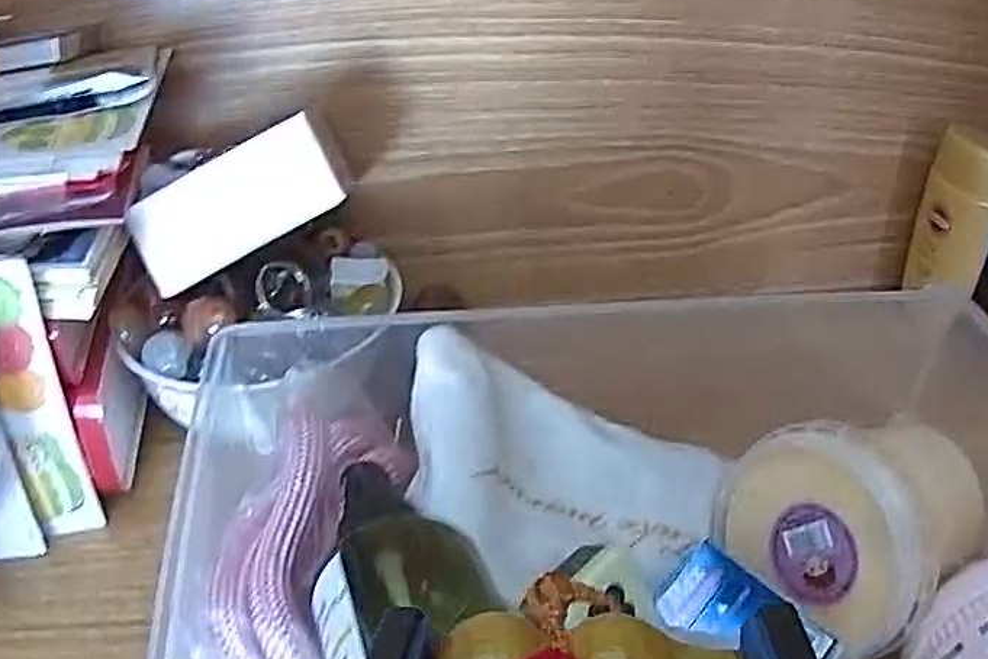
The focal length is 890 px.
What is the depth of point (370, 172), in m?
0.351
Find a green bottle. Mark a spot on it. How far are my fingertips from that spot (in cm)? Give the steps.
Where the fingertips would meet: at (594, 639), depth ≈ 13.1 cm
Green bottle: at (396, 558), depth ≈ 17.9 cm
Forward = object depth - fingertip depth = 17.9 - 13.1 = 4.8 cm
Right of the fingertips ≈ -4.1 cm
Down from the fingertips ≈ -0.4 cm
Distance = √(forward² + right² + down²) = √(4.8² + (-4.1)² + (-0.4)²) = 6.3 cm
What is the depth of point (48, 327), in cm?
23.7
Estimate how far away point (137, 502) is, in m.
0.295
